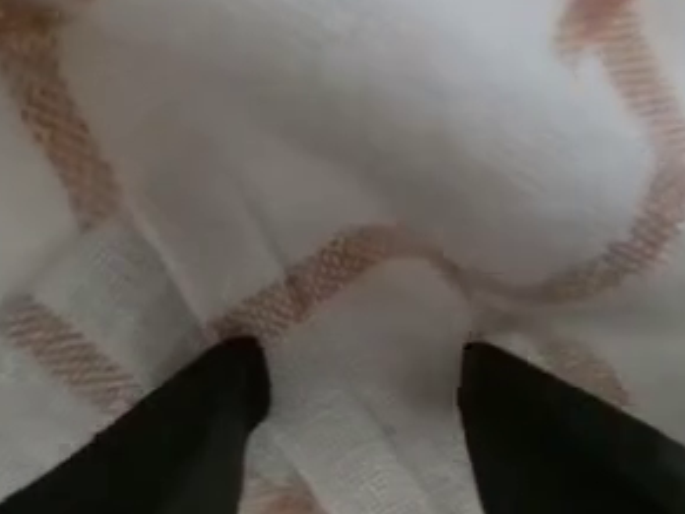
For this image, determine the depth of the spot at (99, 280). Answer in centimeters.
10.0
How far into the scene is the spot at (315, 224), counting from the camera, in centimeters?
10.5
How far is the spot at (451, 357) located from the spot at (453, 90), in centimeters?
3.9
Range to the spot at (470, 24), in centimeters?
10.4
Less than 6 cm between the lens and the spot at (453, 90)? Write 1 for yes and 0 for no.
0
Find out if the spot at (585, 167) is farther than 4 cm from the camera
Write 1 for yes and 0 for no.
1
